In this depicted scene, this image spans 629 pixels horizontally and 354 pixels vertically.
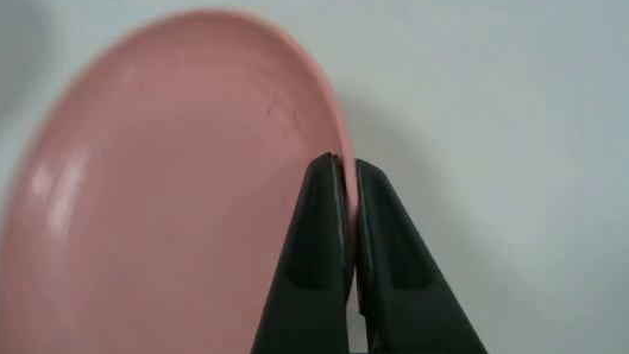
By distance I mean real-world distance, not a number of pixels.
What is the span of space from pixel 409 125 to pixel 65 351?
0.189m

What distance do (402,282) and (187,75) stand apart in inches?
5.51

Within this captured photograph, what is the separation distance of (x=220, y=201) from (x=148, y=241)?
0.042 m

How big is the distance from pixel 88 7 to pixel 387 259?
10.83 inches

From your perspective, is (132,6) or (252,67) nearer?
(252,67)

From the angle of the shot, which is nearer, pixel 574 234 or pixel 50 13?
pixel 574 234

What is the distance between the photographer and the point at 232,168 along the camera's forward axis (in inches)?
6.65

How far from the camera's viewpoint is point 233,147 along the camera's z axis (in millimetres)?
170

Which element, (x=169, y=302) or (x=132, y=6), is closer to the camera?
(x=169, y=302)

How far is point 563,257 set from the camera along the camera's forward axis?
189 mm

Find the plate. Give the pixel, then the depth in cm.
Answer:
(163, 216), 18.0 cm

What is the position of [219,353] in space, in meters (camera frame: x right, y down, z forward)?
(-0.038, 0.071, 0.155)

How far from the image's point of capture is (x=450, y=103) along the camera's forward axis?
0.666 feet

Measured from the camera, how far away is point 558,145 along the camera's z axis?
0.189 m

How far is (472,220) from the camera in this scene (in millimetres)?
198

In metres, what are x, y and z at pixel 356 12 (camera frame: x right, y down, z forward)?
(0.024, -0.096, 0.229)

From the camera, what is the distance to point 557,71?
0.634 feet

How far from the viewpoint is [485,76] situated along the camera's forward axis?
0.202 meters
